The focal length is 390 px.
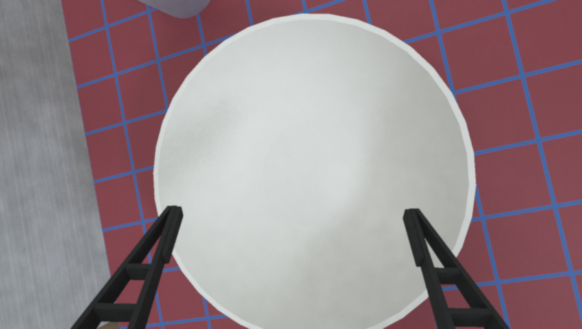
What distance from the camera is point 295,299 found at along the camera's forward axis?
0.761 ft

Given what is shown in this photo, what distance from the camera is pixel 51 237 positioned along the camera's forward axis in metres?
0.64

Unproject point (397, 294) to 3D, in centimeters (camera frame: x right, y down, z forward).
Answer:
(5.6, 6.9, 20.6)

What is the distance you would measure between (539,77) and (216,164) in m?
0.20

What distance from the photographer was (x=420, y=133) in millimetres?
219

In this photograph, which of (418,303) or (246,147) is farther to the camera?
(246,147)

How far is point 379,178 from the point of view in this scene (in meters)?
0.24

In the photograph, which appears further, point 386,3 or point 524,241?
point 386,3

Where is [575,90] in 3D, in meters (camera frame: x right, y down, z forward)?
(0.162, -0.042, 0.221)

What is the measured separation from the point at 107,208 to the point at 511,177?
28.6 centimetres

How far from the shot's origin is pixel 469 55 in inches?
9.26

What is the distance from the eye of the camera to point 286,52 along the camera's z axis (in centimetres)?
23.2

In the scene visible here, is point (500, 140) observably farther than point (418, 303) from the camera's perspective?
Yes

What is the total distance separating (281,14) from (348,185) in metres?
0.13

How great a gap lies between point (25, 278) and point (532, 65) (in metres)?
0.69

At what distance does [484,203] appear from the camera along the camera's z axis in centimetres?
23.3

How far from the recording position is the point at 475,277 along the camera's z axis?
23.4 centimetres
